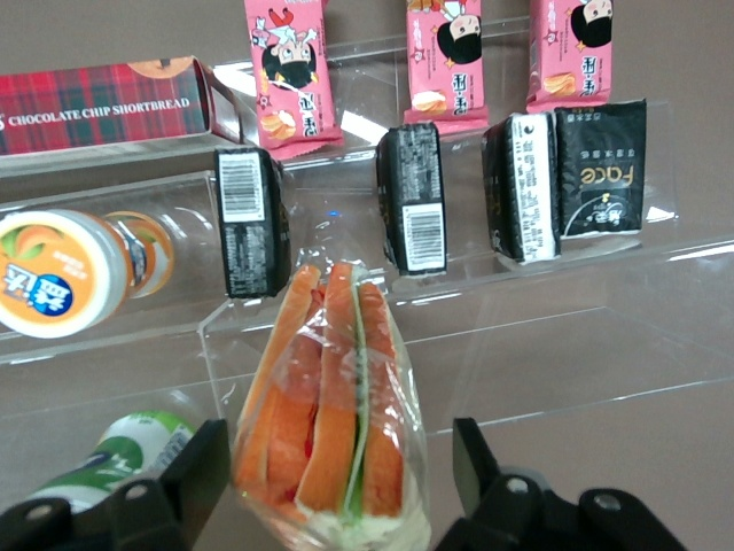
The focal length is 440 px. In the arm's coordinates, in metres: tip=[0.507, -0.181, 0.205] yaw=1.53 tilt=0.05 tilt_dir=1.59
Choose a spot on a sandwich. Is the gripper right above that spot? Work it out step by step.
Sandwich: at (333, 413)
Going straight down, the gripper lands at: (344, 428)
Gap right in the picture: about -0.003 m
Gap up in the picture: about 0.013 m
Picture right, in the arm's axes = (cos(yaw), sin(yaw)) = (cos(1.53), sin(1.53)) = (0.041, 0.999)
Picture up, in the arm's axes = (-sin(yaw), cos(yaw)) = (-0.999, 0.041)
Move = gap right * picture right + gap up * picture up = -0.003 * (0.041, 0.999) + 0.013 * (-0.999, 0.041) = (-0.013, -0.002) m
New position = tip + move = (0.507, -0.181) + (-0.013, -0.002) = (0.494, -0.183) m
Distance to move = sqrt((-0.013)^2 + (-0.002)^2) = 0.013 m
Lined up (within 0.02 m)? 0.013 < 0.02, so yes
